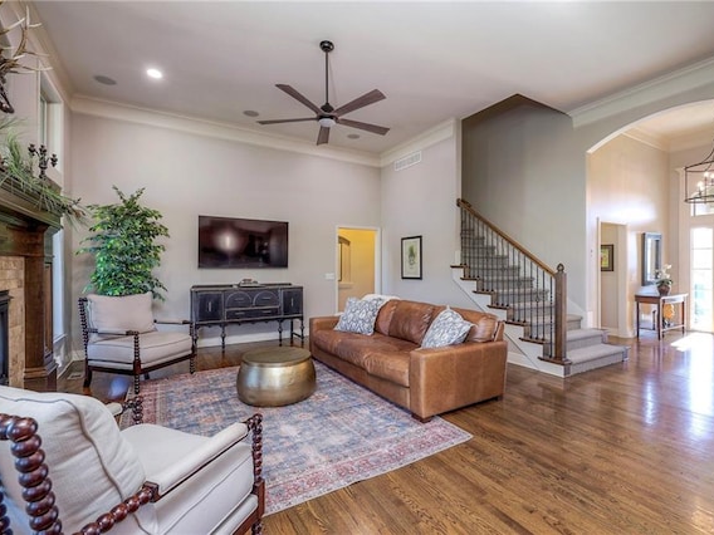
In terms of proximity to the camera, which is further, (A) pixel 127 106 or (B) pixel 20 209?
(A) pixel 127 106

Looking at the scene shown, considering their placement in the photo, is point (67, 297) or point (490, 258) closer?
point (67, 297)

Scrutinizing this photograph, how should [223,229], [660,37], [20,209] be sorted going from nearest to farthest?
[20,209]
[660,37]
[223,229]

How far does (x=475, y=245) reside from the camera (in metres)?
6.35

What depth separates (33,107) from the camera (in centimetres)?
361

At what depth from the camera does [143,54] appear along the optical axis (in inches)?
160

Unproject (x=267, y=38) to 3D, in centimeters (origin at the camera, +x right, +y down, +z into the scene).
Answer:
(-90, -230, 373)

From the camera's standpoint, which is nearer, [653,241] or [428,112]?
[428,112]

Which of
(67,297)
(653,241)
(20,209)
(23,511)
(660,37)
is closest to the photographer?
(23,511)

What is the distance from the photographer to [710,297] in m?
6.95

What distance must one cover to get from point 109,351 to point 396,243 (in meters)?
4.92

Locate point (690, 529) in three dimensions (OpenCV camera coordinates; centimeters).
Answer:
(169, 132, 180)

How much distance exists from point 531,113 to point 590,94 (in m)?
1.30

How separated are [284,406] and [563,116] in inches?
228

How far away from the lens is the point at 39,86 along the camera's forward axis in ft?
12.6

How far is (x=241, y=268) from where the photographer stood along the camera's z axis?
619cm

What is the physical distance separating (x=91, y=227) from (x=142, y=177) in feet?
3.42

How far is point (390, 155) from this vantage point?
7320 mm

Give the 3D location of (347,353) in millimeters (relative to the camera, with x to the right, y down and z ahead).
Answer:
(-95, 935, 4004)

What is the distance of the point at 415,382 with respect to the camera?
305 centimetres

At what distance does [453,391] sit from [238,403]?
1.98 metres

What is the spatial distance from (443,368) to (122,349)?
318 centimetres

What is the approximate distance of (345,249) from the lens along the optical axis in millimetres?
9595
